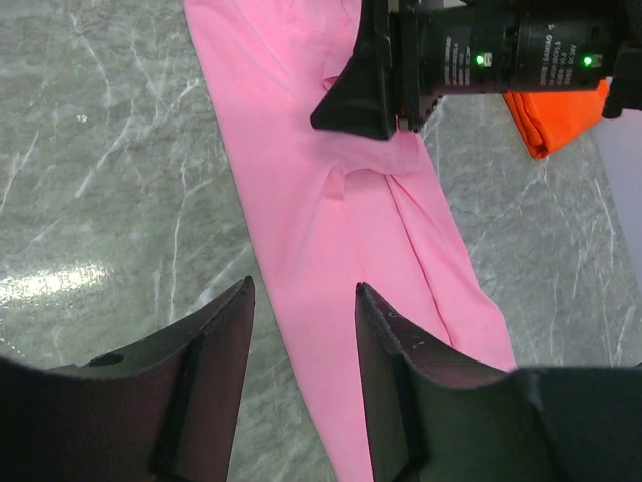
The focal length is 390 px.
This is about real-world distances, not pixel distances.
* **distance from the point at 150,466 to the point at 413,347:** 5.6 cm
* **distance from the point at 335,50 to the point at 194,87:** 16.8 cm
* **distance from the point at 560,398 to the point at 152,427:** 5.8 cm
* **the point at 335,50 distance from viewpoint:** 43.7 cm
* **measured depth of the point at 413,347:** 8.6 cm
